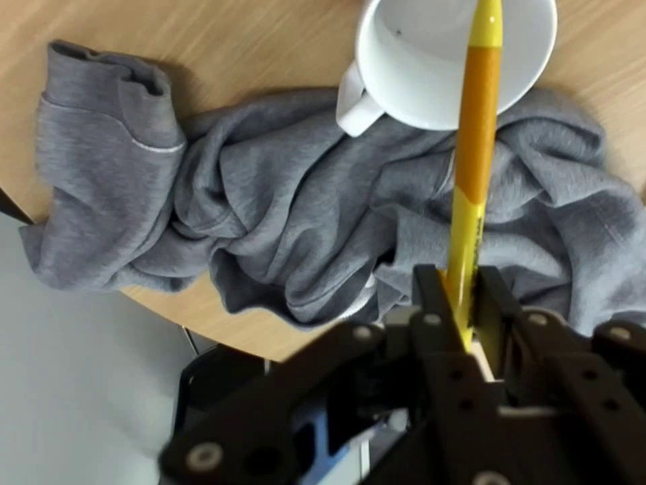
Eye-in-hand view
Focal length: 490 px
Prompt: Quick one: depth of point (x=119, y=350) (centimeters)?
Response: 152.5

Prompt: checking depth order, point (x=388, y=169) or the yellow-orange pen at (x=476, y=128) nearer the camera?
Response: yellow-orange pen at (x=476, y=128)

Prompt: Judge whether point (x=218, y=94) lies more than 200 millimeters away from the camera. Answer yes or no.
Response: Yes

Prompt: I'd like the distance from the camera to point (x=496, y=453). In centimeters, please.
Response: 7.3

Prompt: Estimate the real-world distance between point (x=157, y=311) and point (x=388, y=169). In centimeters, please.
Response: 35.9

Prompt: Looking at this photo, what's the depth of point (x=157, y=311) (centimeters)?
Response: 57.9

